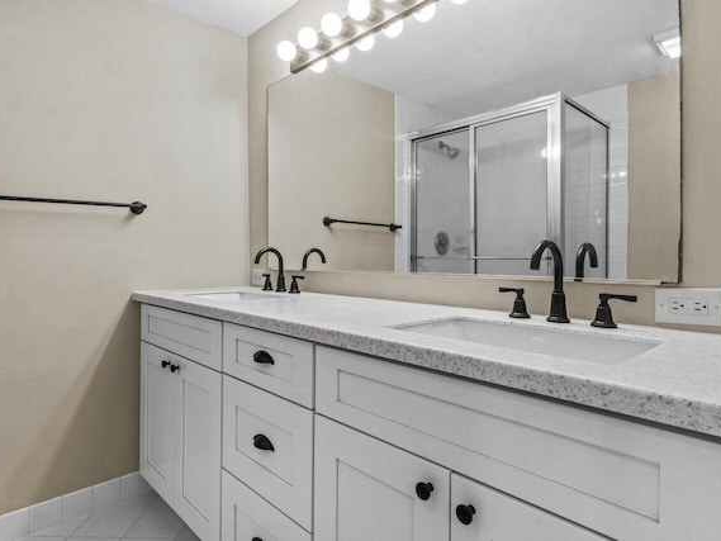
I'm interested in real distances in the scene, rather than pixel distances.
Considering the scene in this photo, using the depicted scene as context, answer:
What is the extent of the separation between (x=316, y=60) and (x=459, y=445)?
1812 millimetres

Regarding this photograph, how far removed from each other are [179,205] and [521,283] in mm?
1578

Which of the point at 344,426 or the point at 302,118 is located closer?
the point at 344,426

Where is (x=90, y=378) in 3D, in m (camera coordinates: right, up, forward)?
(-1.13, -0.45, 1.90)

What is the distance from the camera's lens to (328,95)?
6.71 feet

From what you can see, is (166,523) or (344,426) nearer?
(344,426)

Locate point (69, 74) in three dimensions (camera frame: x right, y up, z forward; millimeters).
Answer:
(-1172, 790, 1824)

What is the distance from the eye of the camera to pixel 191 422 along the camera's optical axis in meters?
1.59

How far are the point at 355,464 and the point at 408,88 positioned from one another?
1.32m

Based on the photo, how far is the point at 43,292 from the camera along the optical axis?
177 cm

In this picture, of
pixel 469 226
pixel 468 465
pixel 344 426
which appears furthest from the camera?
pixel 469 226

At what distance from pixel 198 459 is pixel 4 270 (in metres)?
1.01

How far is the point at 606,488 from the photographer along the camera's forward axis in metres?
0.63

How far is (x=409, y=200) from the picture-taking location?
1.67m

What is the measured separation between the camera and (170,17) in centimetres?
212

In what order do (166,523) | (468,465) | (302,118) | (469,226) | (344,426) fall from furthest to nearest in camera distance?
(302,118) > (166,523) > (469,226) > (344,426) > (468,465)

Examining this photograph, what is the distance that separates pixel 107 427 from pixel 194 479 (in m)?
0.64

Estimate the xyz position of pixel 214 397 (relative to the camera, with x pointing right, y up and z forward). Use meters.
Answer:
(-0.47, -0.40, 1.46)

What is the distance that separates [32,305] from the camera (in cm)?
175

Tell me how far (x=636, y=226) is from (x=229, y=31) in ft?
6.95

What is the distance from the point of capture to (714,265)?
3.52 feet

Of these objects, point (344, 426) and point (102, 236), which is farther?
point (102, 236)

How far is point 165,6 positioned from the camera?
210cm
